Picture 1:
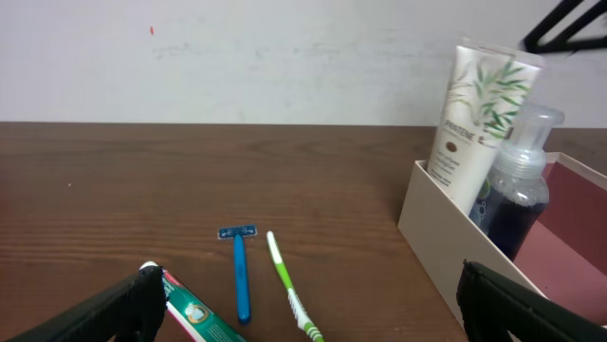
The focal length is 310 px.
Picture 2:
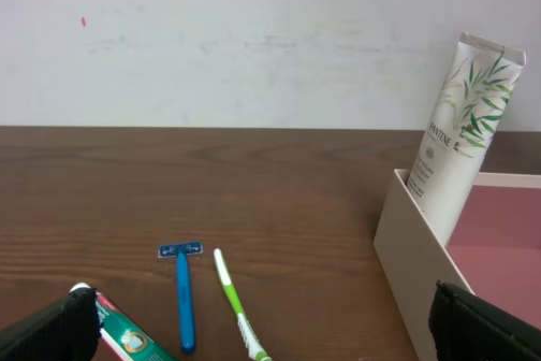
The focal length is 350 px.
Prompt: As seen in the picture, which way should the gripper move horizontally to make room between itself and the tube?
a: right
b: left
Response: b

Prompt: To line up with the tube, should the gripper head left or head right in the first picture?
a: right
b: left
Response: a

